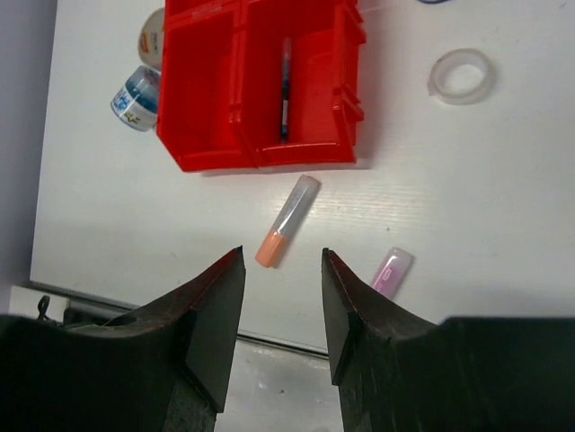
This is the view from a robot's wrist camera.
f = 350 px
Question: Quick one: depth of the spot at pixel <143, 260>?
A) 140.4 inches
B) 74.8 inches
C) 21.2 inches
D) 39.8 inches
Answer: C

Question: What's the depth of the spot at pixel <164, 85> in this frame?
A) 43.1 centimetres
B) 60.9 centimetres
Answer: A

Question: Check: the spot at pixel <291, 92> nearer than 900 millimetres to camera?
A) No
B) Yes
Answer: B

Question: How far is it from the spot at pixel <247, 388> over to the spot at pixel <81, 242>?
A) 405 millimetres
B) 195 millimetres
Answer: A

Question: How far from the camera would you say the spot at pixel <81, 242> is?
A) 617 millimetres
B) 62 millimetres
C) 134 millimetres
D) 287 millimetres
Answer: A

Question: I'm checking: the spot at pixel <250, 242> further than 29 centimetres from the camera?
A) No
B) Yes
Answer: B

